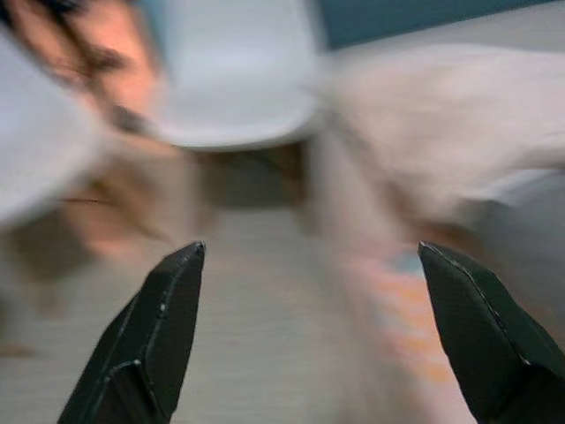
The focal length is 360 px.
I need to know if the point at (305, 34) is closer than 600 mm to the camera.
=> No.
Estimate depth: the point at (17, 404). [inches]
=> Approx. 31.1 in.
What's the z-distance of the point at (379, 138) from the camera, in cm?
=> Approx. 52.7 cm.
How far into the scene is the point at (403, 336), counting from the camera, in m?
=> Approx. 0.335 m.
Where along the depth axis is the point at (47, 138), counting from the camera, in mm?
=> Approx. 830 mm.
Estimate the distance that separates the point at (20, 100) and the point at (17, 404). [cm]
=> Approx. 69.8 cm.
